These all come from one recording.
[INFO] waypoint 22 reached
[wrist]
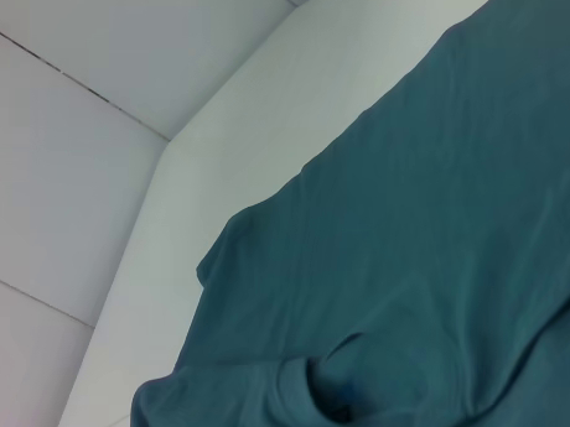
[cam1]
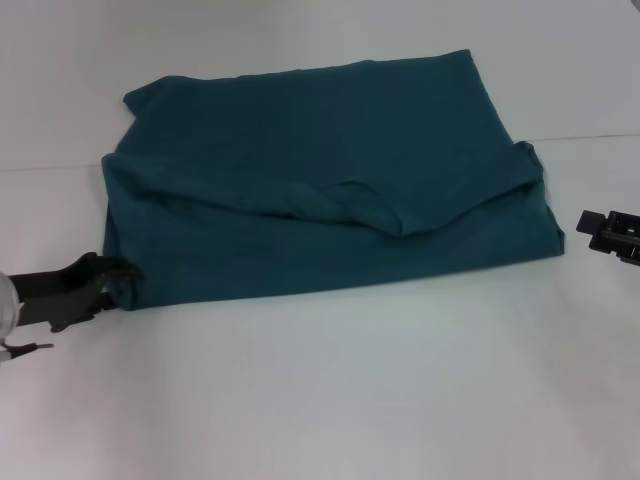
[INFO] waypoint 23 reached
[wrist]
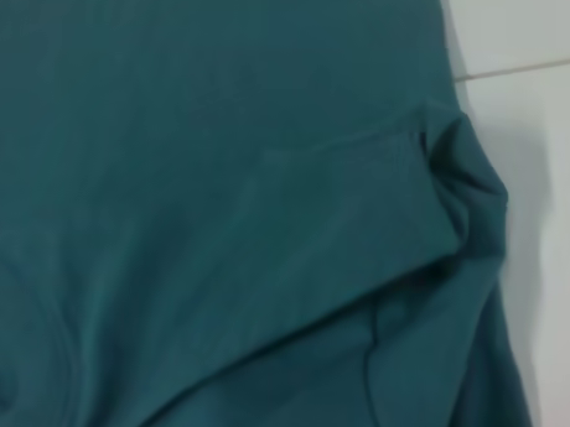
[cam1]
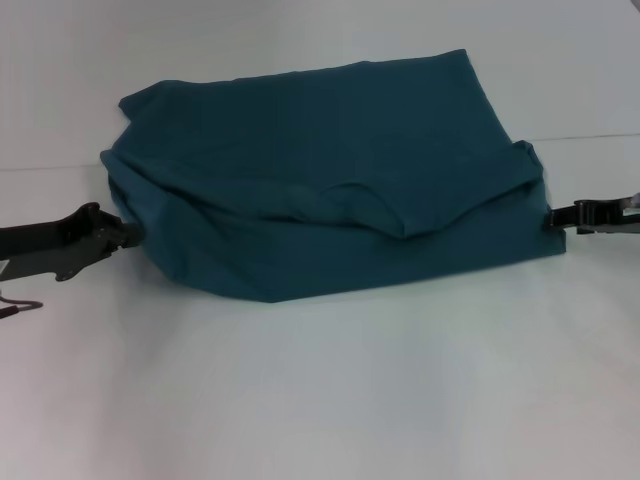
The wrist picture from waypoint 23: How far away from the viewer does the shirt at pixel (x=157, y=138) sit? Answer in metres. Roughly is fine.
about 0.35 m
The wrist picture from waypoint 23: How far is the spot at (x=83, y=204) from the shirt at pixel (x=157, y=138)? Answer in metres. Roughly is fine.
about 0.05 m
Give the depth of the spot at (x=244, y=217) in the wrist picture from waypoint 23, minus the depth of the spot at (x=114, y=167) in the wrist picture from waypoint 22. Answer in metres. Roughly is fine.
-0.94 m
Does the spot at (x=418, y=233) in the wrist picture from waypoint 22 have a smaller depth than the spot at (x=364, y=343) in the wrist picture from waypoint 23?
nope
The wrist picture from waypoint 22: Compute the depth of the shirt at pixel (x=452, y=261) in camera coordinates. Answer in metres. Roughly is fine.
about 0.45 m
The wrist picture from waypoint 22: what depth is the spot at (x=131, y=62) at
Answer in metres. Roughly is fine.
about 1.21 m
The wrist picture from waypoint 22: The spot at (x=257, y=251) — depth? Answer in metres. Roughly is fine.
about 0.72 m
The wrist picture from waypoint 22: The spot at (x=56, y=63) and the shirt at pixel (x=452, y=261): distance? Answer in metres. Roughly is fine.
about 0.96 m
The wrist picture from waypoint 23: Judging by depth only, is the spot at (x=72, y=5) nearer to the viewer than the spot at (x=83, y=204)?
nope
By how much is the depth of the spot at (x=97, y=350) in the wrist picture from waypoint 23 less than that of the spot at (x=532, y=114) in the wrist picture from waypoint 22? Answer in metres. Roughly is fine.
0.18 m
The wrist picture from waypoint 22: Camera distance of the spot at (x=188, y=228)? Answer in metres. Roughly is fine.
about 0.96 m
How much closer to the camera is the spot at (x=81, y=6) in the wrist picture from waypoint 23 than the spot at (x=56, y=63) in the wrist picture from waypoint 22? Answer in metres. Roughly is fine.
0.81 m
